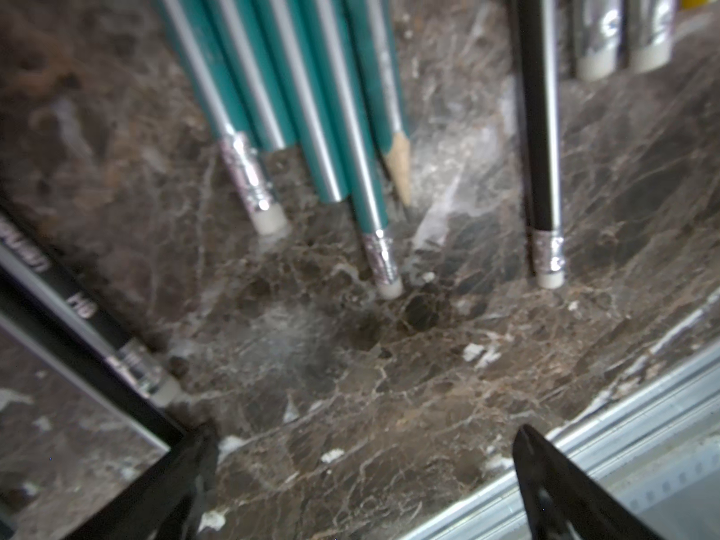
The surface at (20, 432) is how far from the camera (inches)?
3.4 in
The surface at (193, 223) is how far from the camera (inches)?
2.7 in
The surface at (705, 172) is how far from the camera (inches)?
3.6 in
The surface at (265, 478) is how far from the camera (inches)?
4.6 in
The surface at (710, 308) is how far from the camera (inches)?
4.8 in
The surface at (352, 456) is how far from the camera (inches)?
4.7 in
